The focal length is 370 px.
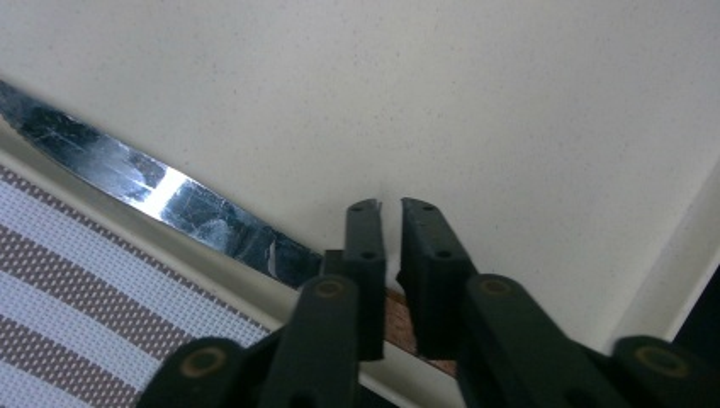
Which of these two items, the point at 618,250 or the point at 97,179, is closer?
the point at 97,179

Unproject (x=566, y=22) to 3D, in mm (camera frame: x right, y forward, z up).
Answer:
(78, 138, 68)

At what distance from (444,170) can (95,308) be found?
0.419 ft

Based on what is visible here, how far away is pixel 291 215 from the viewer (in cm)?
12.8

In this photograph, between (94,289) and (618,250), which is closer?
(94,289)

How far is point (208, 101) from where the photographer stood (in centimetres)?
12.4

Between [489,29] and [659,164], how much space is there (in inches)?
3.40

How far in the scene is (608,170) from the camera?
14.3cm

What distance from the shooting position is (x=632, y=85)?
5.58 inches

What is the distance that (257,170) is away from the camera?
5.00 inches

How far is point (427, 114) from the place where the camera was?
0.134 metres

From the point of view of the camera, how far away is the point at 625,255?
0.145 m

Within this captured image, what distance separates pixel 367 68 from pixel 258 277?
0.265 ft

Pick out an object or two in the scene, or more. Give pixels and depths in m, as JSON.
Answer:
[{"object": "knife", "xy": [162, 199], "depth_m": 0.123}]

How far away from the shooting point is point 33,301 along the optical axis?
0.118 metres

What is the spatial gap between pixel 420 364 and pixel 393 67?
103 millimetres

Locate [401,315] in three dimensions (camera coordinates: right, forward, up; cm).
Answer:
(1.3, 11.7, -3.5)
